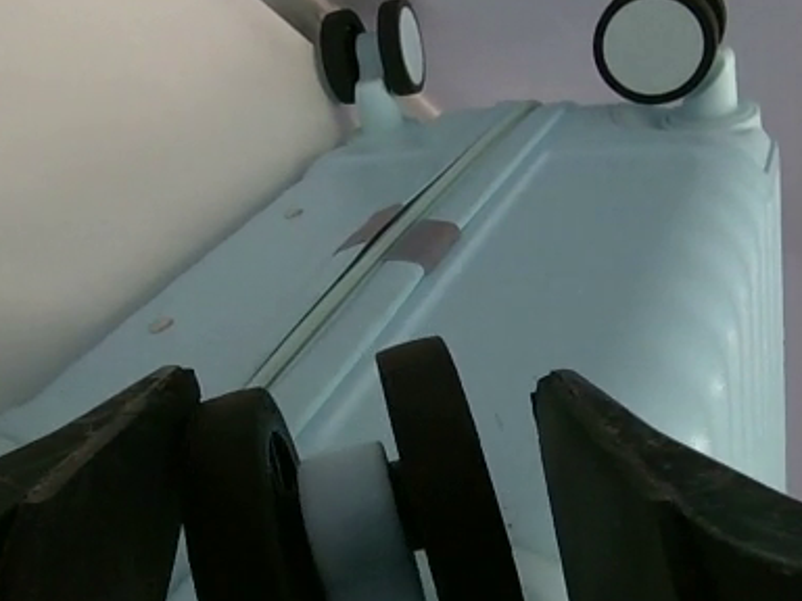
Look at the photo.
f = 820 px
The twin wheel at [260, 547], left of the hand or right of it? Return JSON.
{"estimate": "left"}
